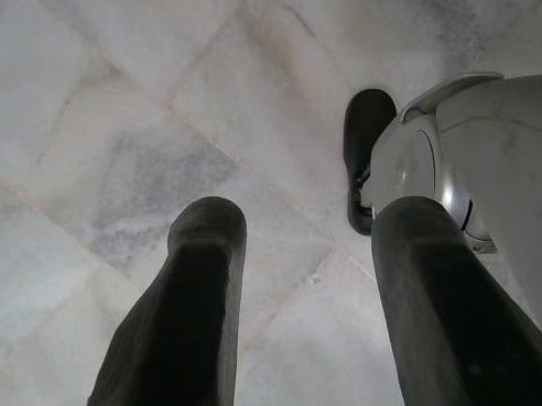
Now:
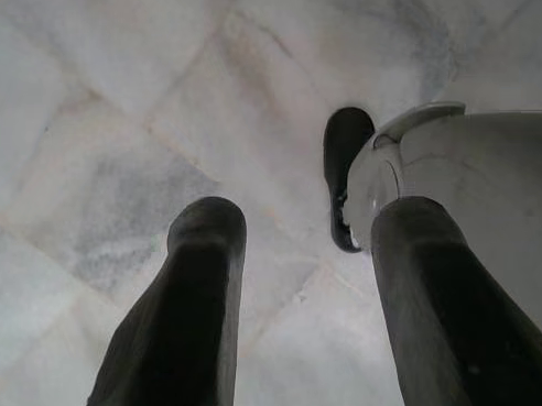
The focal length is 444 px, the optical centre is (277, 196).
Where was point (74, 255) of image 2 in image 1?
[91, 230]
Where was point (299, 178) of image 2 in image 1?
[317, 160]
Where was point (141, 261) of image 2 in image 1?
[157, 238]
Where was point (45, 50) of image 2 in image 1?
[67, 23]
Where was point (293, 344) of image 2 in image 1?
[305, 326]
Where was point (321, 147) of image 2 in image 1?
[340, 129]
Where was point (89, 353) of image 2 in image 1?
[103, 328]
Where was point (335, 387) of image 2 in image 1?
[346, 371]
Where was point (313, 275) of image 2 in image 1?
[328, 258]
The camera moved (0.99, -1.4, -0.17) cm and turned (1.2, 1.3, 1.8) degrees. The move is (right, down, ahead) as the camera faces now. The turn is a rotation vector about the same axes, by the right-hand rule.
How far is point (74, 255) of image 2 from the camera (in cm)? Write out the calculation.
In image 1: (91, 230)
Lens distortion: small
Without the rotation = (91, 230) rotated by (-1.2, -1.3, -1.8) degrees = (80, 246)
Parallax in y = 246 − 255 = -9 px, too small to triangulate
Estimated depth ≈ 63.8 cm
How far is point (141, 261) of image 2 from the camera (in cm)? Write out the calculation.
In image 1: (157, 238)
Lens distortion: small
Without the rotation = (157, 238) rotated by (-1.2, -1.3, -1.8) degrees = (147, 252)
Parallax in y = 252 − 261 = -9 px, too small to triangulate
Estimated depth ≈ 63.2 cm
